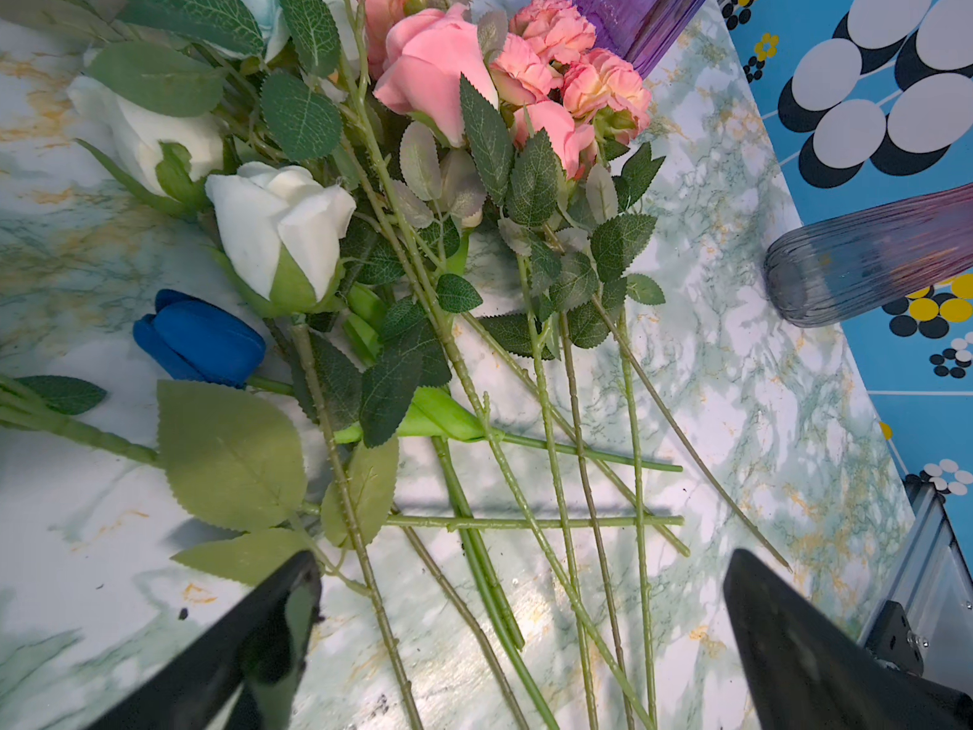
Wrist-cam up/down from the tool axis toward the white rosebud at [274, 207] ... Up
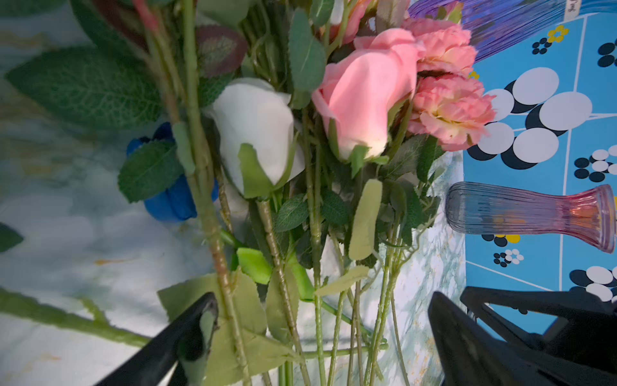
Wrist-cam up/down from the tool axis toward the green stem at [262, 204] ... Up
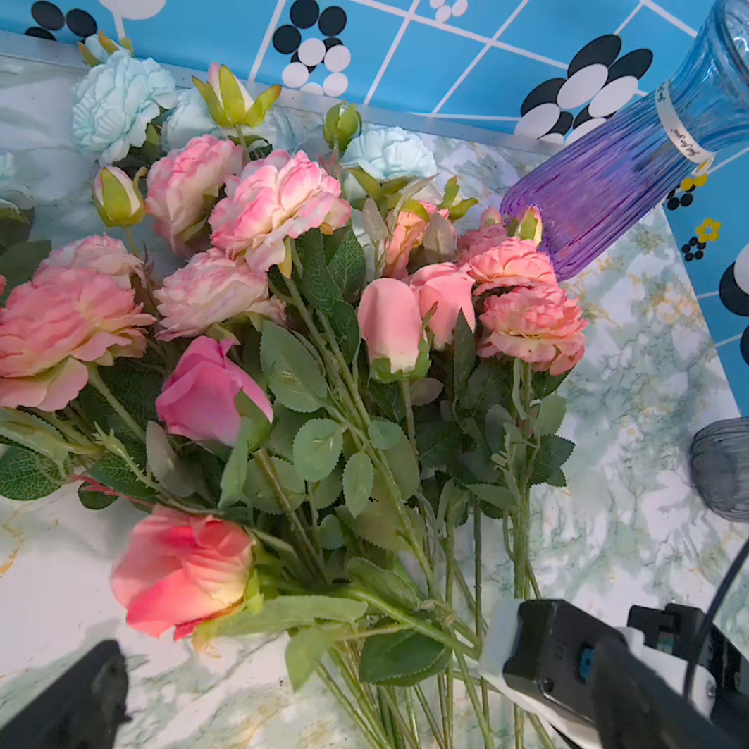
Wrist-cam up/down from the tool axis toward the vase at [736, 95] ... Up
